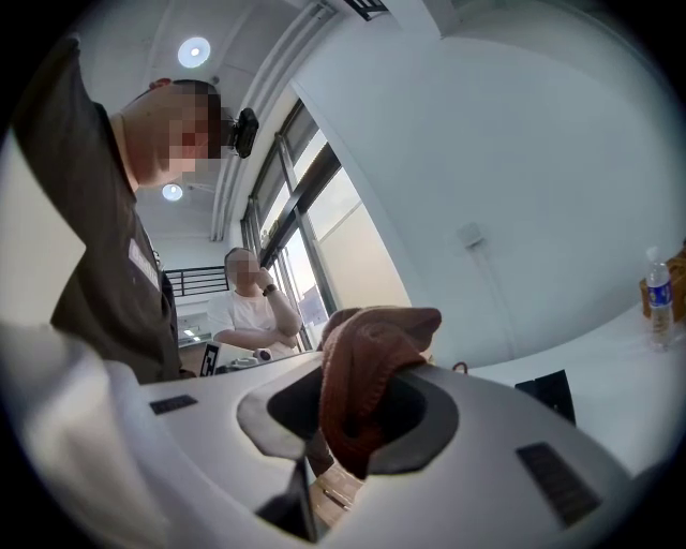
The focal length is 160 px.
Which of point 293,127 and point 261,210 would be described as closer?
point 293,127

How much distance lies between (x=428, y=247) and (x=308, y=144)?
2347 millimetres

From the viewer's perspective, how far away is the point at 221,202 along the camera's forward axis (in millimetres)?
3125

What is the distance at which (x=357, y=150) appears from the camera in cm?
88.9

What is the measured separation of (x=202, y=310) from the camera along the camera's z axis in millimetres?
3061

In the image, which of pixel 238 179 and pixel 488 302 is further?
pixel 238 179

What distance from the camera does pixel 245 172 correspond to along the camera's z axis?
8.799 feet

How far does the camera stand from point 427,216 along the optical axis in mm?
667

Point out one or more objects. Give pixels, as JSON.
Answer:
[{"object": "cloth", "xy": [369, 360]}]

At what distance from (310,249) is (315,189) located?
2.206ft

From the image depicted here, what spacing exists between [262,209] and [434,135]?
331.1 centimetres

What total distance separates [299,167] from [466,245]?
2409 mm

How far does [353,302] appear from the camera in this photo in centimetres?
144.6

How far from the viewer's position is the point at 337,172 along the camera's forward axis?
150.1 centimetres

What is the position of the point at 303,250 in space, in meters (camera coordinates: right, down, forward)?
(-0.523, -0.262, 1.863)

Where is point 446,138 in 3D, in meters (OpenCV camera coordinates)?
(0.450, -0.614, 0.549)

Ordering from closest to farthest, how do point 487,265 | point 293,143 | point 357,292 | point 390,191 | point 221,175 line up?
point 487,265 → point 390,191 → point 357,292 → point 293,143 → point 221,175

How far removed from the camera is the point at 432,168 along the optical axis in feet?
2.03
